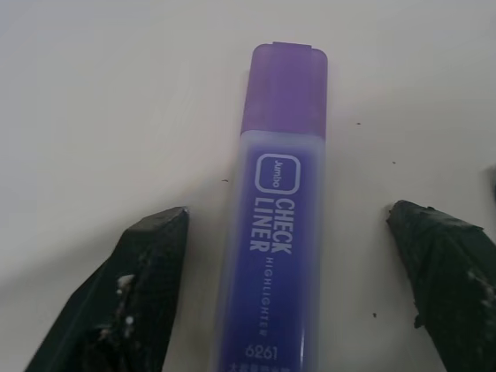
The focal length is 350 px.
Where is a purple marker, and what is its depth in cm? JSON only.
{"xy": [266, 344], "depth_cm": 8.0}
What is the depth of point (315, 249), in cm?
9.0
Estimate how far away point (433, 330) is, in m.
0.077
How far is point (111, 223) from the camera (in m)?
0.108
